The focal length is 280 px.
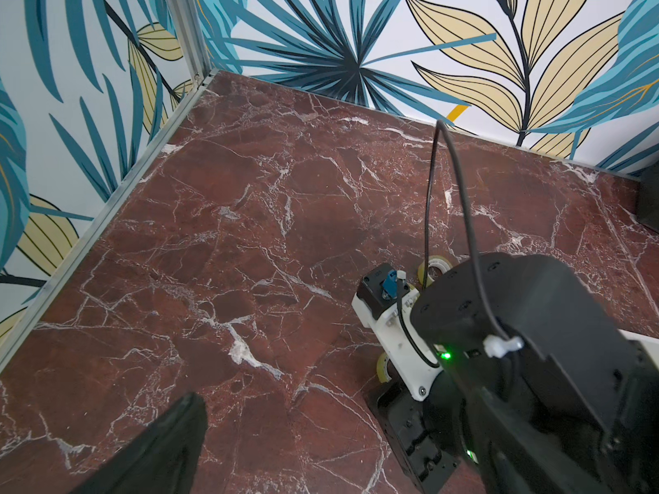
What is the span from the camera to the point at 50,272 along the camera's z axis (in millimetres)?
382

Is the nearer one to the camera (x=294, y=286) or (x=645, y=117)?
(x=294, y=286)

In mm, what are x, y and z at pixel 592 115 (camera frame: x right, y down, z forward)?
(476, -223, 487)

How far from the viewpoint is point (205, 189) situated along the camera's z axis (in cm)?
41.5

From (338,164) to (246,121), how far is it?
18.0 centimetres

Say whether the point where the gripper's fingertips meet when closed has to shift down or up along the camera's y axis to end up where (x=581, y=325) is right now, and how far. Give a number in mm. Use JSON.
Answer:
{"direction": "up", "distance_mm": 22}

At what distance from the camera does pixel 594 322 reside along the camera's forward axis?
0.106m

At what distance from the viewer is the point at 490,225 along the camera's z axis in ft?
1.436

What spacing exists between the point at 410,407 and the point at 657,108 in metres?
0.650

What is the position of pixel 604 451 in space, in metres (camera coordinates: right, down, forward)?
(0.097, 0.068, 0.096)

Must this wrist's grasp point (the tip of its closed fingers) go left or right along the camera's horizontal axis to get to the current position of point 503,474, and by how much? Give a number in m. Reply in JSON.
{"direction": "right", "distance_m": 0.048}

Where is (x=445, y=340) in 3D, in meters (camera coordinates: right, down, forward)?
(0.054, 0.041, 0.129)

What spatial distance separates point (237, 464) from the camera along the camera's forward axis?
27.4 cm

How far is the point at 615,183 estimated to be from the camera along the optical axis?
0.512 metres

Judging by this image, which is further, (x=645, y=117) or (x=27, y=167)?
(x=645, y=117)

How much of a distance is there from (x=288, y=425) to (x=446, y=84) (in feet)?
1.841

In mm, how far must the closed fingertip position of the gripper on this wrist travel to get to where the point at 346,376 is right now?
241

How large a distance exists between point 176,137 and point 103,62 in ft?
0.383

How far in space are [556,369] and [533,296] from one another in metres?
0.025

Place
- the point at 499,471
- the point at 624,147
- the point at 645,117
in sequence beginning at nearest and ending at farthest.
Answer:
the point at 499,471
the point at 645,117
the point at 624,147

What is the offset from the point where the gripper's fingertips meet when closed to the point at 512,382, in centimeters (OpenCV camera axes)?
(7.4, 0.3, 1.9)

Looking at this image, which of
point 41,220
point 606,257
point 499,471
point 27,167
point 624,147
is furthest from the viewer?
point 624,147

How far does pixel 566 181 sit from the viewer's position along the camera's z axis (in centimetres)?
50.0

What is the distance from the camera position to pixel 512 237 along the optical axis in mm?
432

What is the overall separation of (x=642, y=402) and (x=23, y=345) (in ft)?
1.614

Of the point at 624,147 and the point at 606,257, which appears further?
the point at 624,147

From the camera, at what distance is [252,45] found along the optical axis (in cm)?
52.1
